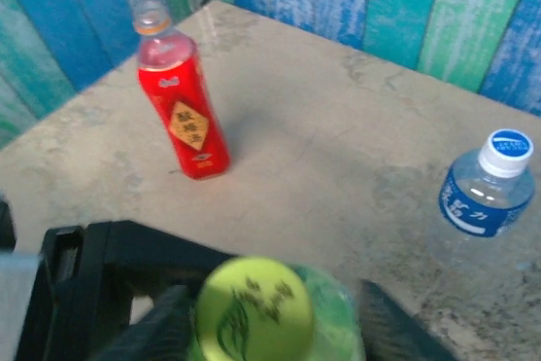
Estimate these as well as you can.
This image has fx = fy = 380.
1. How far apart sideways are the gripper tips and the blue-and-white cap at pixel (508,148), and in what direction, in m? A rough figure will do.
Around 0.17 meters right.
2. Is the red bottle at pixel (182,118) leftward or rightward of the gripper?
For the red bottle at pixel (182,118), it's left.
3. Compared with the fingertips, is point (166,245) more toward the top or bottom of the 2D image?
Point (166,245) is nearer the top of the 2D image than the fingertips.
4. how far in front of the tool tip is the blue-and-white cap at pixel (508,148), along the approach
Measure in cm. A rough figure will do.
Approximately 18 centimeters.
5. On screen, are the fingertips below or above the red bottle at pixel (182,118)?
In the photo, the fingertips are below the red bottle at pixel (182,118).
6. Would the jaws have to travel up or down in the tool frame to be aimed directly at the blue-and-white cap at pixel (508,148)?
Move the gripper down.
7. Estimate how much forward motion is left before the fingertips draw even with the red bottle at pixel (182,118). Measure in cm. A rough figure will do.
Approximately 31 centimeters.
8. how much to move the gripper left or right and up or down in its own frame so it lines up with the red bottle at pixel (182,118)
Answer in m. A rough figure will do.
It's 0.10 meters left and 0.06 meters down.
